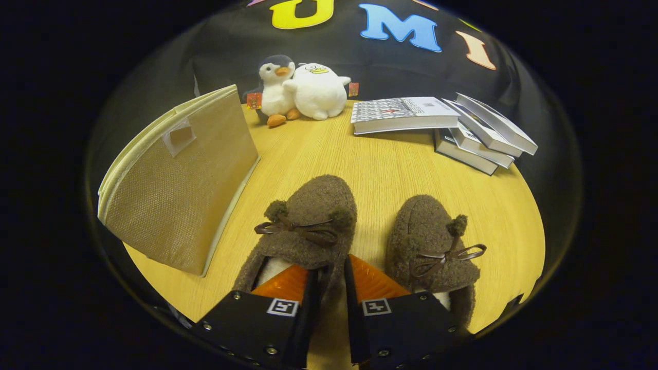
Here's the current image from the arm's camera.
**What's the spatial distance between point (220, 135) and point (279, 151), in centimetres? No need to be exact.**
15 centimetres.

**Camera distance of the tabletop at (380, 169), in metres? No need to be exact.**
0.28 metres.

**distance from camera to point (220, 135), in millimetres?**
183 millimetres.

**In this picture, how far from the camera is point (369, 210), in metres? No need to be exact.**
0.23 metres.

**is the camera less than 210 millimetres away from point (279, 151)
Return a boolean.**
False

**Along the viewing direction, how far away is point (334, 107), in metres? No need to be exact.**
0.39 metres.

